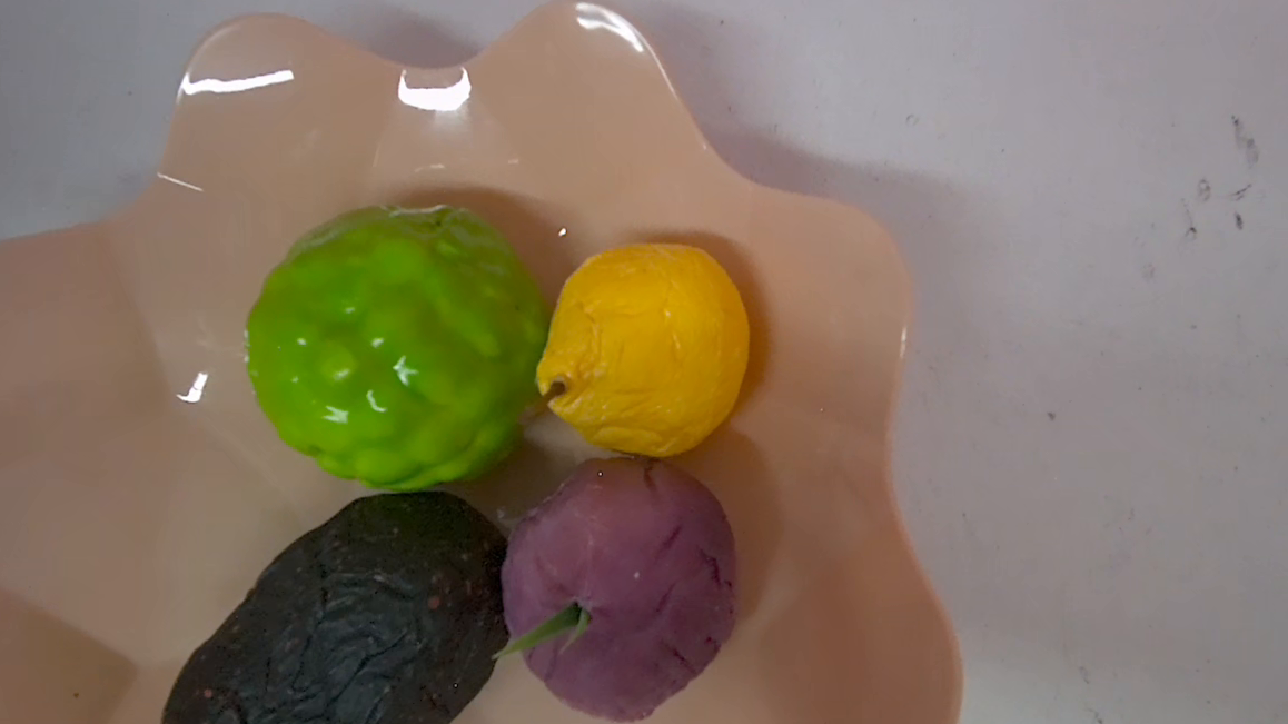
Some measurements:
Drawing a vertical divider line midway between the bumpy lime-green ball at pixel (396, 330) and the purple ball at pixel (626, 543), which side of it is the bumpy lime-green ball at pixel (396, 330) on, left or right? Left
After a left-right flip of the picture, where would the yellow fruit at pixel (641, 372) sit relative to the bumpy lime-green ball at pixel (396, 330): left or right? Left
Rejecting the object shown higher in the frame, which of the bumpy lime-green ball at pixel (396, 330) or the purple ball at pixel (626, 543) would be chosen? The purple ball
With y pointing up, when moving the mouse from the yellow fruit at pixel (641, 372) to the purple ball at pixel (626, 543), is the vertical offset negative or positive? Negative
